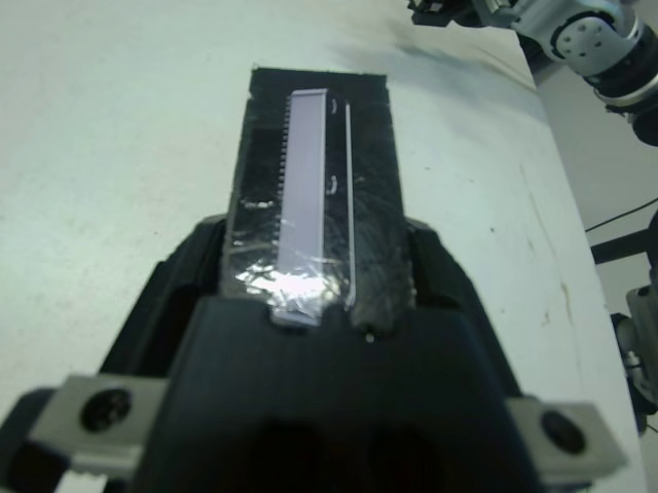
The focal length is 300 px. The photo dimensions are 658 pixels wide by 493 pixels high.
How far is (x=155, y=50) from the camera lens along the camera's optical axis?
0.157 metres

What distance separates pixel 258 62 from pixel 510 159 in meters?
0.193

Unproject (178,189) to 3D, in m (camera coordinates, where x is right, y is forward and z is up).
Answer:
(-0.058, 0.132, 0.025)

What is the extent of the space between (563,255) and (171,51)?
0.272 metres

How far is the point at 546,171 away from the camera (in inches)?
9.39

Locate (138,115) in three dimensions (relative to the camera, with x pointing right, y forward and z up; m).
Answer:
(-0.079, 0.139, 0.061)

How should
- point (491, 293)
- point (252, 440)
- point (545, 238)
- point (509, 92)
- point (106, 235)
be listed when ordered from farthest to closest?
point (509, 92) → point (545, 238) → point (491, 293) → point (106, 235) → point (252, 440)

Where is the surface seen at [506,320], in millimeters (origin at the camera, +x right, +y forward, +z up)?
(106, 164, -40)

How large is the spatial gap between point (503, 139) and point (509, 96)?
65 mm

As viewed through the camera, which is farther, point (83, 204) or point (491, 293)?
point (491, 293)

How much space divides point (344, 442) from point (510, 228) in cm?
20.3

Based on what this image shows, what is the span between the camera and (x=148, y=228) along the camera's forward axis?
0.397ft

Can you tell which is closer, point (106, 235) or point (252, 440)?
point (252, 440)

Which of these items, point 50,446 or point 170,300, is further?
point 170,300

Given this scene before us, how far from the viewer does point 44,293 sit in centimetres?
10.1

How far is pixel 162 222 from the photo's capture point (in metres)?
0.124

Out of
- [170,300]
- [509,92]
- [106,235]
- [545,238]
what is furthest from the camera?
[509,92]

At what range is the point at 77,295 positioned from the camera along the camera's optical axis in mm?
104

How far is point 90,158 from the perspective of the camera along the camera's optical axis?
0.124m

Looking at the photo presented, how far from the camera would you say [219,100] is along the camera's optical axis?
0.522ft

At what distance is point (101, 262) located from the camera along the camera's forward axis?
0.111m

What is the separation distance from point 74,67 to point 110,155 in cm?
5.2

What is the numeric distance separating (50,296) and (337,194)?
102 millimetres
